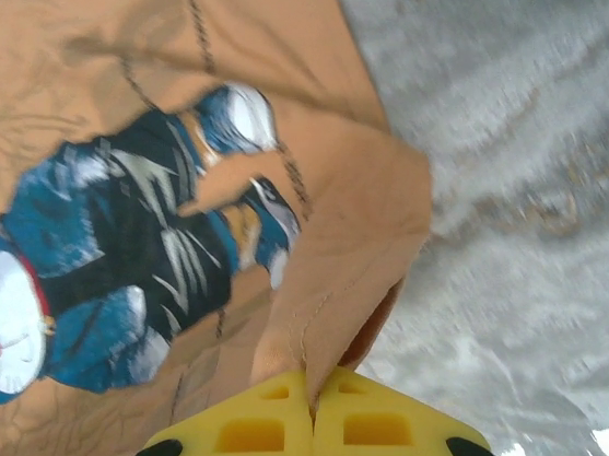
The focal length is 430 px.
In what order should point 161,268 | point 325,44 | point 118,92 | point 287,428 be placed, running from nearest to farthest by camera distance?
point 287,428
point 325,44
point 161,268
point 118,92

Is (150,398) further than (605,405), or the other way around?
(150,398)

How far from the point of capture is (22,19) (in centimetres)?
33.3

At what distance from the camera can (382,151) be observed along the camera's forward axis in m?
0.230

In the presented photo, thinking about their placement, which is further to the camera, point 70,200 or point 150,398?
point 70,200

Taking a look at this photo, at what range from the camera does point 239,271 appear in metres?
0.256

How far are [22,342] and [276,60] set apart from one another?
270mm

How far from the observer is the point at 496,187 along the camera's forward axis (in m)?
0.222

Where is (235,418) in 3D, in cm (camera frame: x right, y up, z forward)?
(-1.2, -3.2, 7.1)

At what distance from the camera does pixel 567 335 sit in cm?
21.1

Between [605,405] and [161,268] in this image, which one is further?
[161,268]

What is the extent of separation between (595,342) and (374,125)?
158 mm

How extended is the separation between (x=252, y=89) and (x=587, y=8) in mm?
180

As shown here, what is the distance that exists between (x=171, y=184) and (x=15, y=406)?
0.200 m

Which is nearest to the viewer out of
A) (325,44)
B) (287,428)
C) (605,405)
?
(287,428)

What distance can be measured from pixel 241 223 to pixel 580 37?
0.665 ft

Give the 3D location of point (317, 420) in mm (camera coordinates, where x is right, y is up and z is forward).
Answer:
(2, -31, 69)

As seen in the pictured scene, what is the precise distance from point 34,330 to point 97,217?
9.8 cm

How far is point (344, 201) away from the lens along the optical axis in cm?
21.8

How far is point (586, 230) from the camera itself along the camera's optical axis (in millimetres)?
208

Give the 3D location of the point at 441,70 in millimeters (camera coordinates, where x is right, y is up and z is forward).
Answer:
(74, 86, 231)

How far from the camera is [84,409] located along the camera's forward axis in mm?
281

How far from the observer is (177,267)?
0.271 metres
